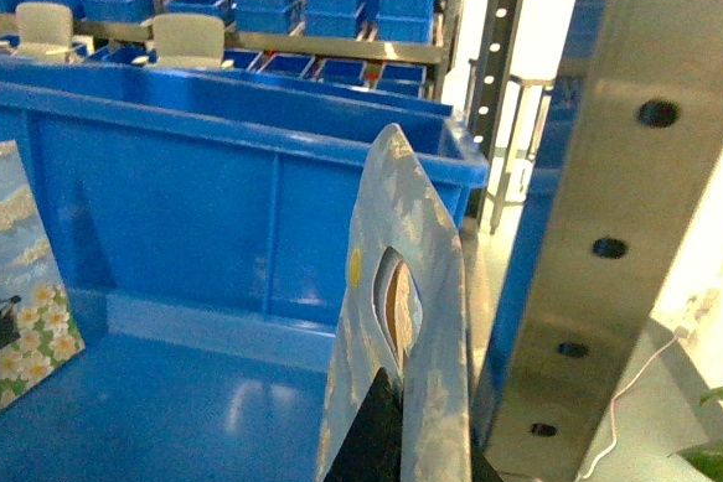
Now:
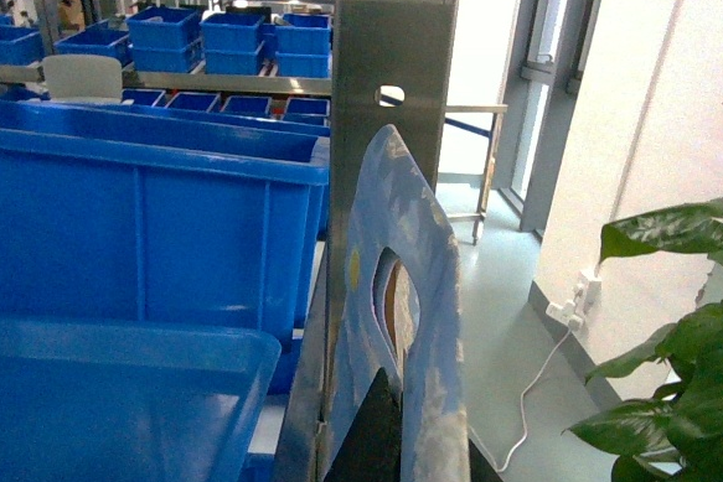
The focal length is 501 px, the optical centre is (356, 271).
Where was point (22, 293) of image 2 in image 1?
[151, 272]
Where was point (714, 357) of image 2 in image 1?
out of view
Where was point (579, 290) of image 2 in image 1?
[694, 295]
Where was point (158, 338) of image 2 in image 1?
[282, 334]
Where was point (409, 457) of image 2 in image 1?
on the gripper
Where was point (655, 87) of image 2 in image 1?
out of view
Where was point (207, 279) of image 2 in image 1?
[338, 276]
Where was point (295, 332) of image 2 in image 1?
hidden
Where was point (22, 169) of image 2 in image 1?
[162, 147]
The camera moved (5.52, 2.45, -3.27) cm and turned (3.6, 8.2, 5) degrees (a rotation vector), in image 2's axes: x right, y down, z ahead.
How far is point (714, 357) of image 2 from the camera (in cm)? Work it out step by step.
Same point in image 1: out of view, so can't triangulate
Estimated depth ≈ 79.4 cm
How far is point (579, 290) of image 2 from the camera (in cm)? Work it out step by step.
Same point in image 1: (694, 295)
Lens distortion: small
With the camera's turn undone = (694, 295) rotated by (-3.6, -8.2, -5) degrees = (601, 299)
Parallax in x = 601 - 579 = 22 px
Pixels from centre = 601 - 356 = 245 px
Depth = (focal length * move right - pixels from centre * move ahead) / parallax = (501 * 5.52 - 245 * (-3.27)) / 22 = (2765.52 - (-801.15)) / 22 = 3566.67 / 22 = 162.1 cm
